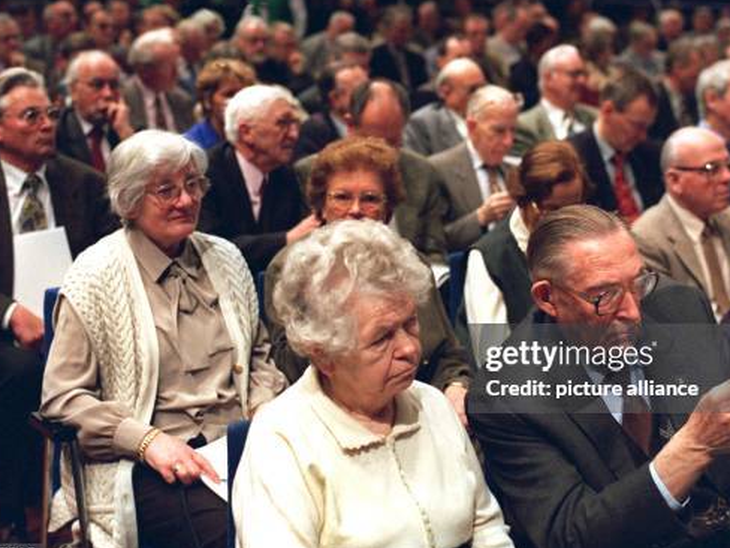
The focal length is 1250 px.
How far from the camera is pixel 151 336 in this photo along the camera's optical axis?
2.87m

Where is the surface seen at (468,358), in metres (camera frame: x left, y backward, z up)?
(-0.26, -3.18, -0.22)

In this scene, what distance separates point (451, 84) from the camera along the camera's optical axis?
6.19 meters

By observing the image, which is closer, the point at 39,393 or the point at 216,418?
the point at 216,418

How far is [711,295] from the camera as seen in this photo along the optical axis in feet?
12.6

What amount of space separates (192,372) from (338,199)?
27.5 inches

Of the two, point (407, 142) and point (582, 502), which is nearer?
point (582, 502)

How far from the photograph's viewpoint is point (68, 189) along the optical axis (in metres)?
3.97

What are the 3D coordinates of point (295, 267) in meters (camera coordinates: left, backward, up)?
(0.12, -2.24, 0.01)

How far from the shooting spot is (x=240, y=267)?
3.10 m

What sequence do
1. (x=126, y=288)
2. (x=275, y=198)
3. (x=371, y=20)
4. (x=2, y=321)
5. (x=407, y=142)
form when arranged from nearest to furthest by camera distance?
(x=126, y=288) → (x=2, y=321) → (x=275, y=198) → (x=407, y=142) → (x=371, y=20)

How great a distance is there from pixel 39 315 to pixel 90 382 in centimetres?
91

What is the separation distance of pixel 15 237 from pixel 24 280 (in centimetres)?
14

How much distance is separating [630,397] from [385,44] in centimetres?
723

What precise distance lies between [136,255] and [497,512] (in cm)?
115

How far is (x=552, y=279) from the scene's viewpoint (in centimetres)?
230

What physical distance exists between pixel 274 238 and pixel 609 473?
1.99 metres

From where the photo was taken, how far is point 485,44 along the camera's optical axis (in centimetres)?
956

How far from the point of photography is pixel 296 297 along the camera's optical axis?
7.33 ft

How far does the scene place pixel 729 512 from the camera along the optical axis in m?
2.29

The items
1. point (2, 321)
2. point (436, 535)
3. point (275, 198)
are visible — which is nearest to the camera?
point (436, 535)

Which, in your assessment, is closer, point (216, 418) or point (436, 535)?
point (436, 535)

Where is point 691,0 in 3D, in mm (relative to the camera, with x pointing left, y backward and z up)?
(-3766, -14317, 3145)
